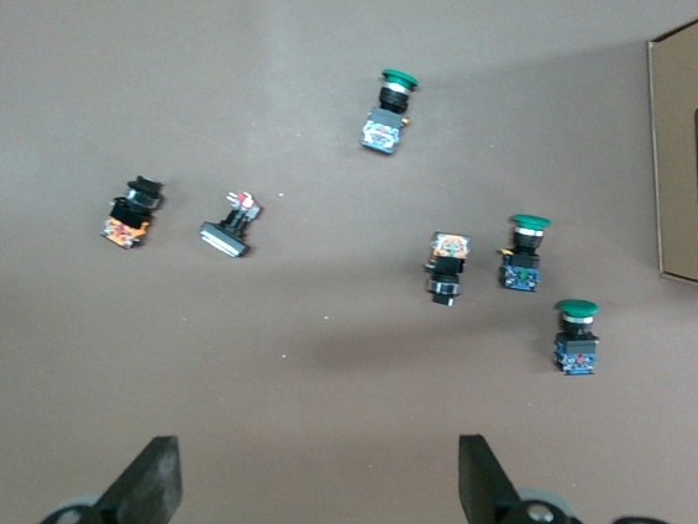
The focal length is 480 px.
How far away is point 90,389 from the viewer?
56.5 centimetres

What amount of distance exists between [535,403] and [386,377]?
0.576 ft

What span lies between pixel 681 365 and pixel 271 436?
480mm

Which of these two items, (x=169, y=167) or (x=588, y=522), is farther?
(x=588, y=522)

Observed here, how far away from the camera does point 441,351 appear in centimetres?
54.2

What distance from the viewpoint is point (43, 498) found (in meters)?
0.589

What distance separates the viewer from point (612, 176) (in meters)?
0.506

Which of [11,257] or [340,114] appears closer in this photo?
[340,114]

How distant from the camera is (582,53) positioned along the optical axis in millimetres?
490

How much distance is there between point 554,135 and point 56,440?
2.227ft

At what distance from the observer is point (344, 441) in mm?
563

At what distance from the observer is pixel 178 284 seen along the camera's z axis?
0.542 m

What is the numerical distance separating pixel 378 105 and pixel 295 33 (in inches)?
4.41

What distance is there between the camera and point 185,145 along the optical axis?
0.519 metres

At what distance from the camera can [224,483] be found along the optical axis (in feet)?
1.894

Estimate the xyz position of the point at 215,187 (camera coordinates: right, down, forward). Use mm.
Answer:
(-146, -81, 524)

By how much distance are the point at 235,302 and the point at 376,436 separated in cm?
22.9

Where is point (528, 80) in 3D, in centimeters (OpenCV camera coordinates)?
(18.5, -18.6, 49.6)

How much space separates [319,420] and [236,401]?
0.331 ft

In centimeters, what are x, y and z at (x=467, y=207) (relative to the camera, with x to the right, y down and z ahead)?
(12.7, -5.9, 51.6)
